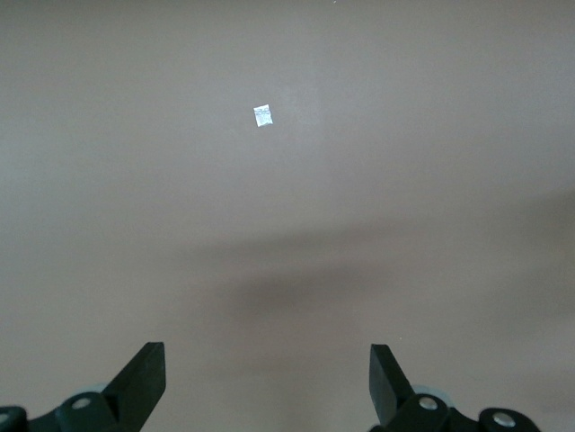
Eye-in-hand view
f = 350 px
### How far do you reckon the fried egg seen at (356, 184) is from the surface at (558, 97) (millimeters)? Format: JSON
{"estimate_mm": null}

### Depth estimate for the surface at (284, 387), please. [millimeters] Format: JSON
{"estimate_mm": 621}

### Find a small white scrap. Give the pixel, then the depth in millimeters. Format: JSON
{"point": [263, 116], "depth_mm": 543}

